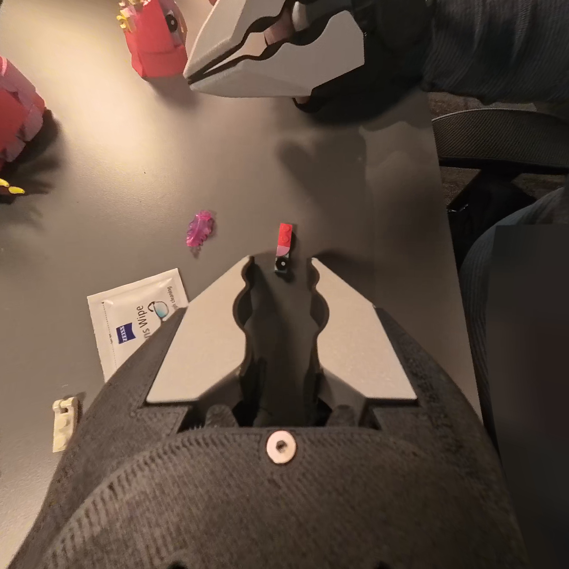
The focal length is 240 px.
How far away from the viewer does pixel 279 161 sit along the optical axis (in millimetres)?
179

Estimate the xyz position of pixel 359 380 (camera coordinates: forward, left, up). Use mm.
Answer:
(68, -21, -27)

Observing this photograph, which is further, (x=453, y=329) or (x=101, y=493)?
(x=453, y=329)

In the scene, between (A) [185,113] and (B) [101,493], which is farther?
(A) [185,113]

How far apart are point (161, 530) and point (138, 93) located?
0.25 meters

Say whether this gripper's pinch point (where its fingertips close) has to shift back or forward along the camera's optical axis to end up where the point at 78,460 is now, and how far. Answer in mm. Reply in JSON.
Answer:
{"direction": "back", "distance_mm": 101}

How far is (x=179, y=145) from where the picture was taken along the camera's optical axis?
172mm

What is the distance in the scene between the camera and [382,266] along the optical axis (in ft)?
0.54

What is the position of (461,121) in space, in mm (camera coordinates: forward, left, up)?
(314, -232, 214)

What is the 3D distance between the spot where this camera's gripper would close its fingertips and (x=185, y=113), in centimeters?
14.1

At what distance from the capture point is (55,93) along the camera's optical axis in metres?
0.17

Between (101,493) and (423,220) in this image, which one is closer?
(101,493)

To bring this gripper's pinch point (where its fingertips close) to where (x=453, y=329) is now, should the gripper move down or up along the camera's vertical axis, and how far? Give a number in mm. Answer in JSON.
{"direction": "down", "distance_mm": 45}

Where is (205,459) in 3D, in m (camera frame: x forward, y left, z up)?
(0.048, 0.016, -0.035)

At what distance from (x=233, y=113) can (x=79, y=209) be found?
0.426 feet

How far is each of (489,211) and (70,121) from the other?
42.0cm

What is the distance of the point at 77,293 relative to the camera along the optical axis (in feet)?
0.44

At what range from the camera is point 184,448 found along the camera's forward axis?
50mm

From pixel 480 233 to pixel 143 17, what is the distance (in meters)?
0.37

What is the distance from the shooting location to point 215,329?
3.30 inches

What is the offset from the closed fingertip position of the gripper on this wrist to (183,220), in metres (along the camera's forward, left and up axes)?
(0.004, 0.066, 0.026)

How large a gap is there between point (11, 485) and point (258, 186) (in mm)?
203

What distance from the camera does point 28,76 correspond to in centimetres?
17.4

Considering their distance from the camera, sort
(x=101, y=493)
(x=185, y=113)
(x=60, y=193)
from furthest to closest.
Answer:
1. (x=185, y=113)
2. (x=60, y=193)
3. (x=101, y=493)

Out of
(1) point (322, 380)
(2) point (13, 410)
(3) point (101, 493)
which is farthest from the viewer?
(2) point (13, 410)

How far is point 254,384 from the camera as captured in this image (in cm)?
13.3

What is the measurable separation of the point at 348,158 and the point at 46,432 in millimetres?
249
